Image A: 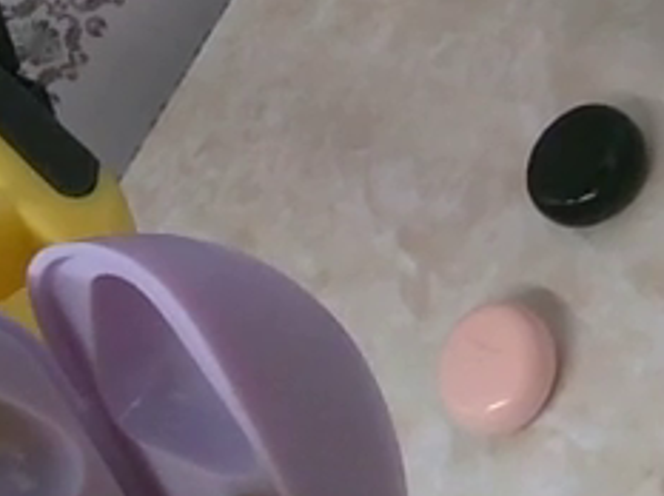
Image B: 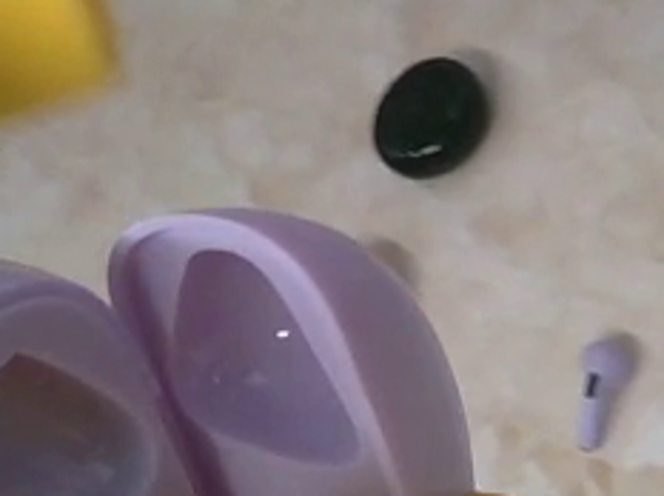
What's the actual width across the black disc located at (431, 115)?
~4.8 cm
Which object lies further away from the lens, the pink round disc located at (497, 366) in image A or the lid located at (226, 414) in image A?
The pink round disc
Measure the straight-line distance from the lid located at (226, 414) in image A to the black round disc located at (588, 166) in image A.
~33.4 cm
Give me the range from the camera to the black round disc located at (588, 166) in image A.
~41.5 cm
